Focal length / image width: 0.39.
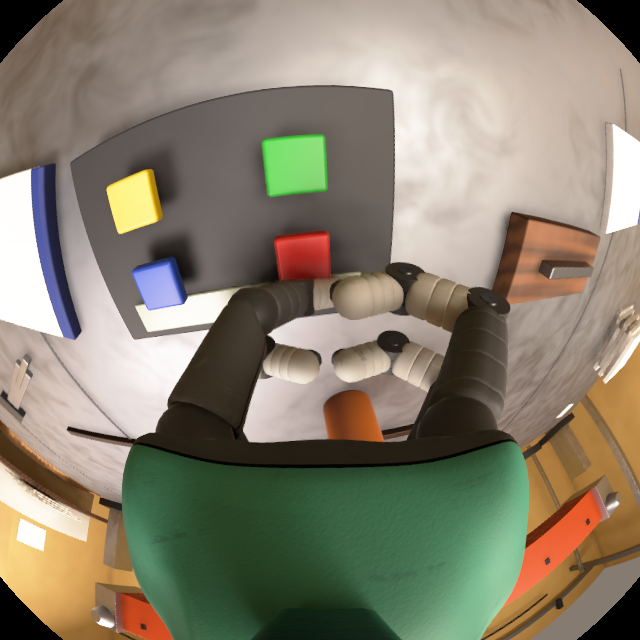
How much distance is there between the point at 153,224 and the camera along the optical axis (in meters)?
0.103

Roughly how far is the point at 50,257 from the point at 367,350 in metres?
0.229

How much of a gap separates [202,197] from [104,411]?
0.318 m

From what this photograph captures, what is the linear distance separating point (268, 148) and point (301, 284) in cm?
6.1

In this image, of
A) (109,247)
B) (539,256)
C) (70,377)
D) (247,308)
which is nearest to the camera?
(247,308)

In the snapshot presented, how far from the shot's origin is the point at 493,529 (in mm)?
20

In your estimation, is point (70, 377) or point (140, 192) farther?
point (70, 377)

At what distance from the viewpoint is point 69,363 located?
6.78 inches

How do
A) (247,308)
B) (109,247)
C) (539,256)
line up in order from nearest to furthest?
(247,308)
(109,247)
(539,256)

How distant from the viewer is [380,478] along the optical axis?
28mm

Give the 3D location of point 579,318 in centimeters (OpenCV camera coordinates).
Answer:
(45.3, -0.3, 26.0)

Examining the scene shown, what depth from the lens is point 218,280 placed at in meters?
0.129

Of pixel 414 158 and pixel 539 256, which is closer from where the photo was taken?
pixel 414 158

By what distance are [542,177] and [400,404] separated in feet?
0.944

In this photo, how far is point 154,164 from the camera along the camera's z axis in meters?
0.085

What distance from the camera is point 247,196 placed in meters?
0.105

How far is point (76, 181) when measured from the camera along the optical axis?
74 mm

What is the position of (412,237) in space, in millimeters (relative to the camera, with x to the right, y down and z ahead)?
(63, -56, 154)

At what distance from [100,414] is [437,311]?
39.9 cm

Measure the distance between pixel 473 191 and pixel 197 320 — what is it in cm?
20.6

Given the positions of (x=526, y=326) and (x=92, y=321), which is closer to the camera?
(x=92, y=321)

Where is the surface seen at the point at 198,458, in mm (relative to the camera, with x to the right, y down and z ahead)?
(-20, 22, 32)

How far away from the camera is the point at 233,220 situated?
0.364 feet
